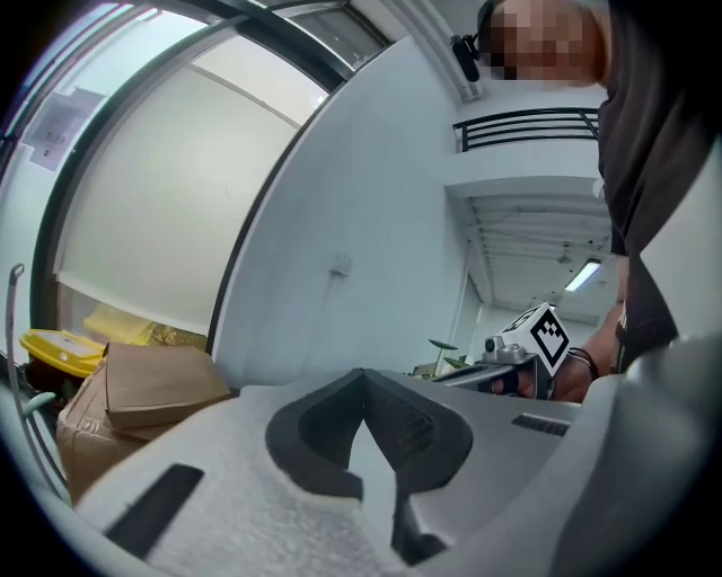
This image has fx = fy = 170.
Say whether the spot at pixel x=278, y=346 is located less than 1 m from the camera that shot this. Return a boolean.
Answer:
True
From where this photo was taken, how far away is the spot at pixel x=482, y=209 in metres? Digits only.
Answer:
1.77
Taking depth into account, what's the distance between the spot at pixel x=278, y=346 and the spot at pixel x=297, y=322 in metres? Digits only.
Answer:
0.11
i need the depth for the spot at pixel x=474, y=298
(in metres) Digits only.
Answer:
3.77
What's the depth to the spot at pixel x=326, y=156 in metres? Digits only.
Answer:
0.61
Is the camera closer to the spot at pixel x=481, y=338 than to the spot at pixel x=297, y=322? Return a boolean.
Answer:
False
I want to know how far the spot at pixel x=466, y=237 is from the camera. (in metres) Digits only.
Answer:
2.15
